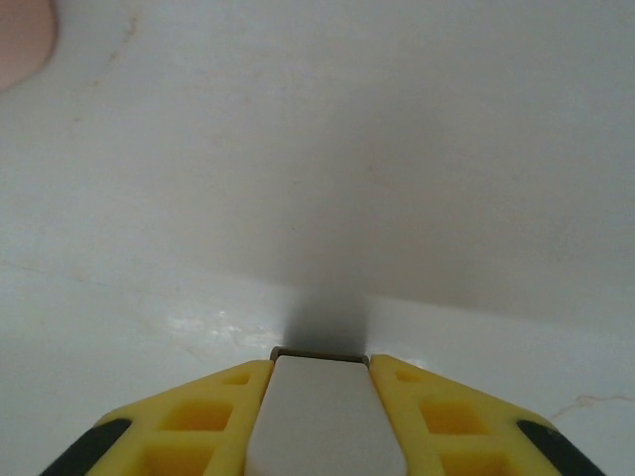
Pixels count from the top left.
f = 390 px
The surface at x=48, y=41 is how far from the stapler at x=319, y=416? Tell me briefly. It's about 11.8 cm.
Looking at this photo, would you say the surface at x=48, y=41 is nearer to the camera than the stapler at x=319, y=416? No.
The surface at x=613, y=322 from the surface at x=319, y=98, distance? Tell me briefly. Around 9.9 cm, point to point.
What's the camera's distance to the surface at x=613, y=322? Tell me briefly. The surface at x=613, y=322 sits about 10.4 cm away.
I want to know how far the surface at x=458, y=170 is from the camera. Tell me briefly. I'd estimate 10.0 cm.
